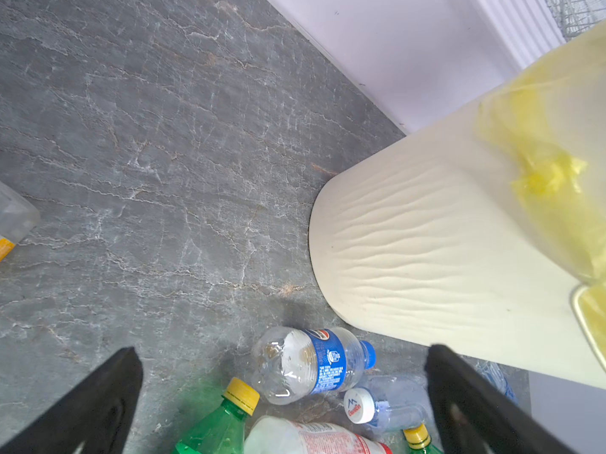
Where does the yellow label sit laterally compared with the fingertips?
7.2 inches left
how much to move the arm left or right and up or down so it lines up with the yellow cap @ (239,393)
1.2 inches left, then 6.6 inches down
distance camera the yellow label
Roughly 7.5 inches
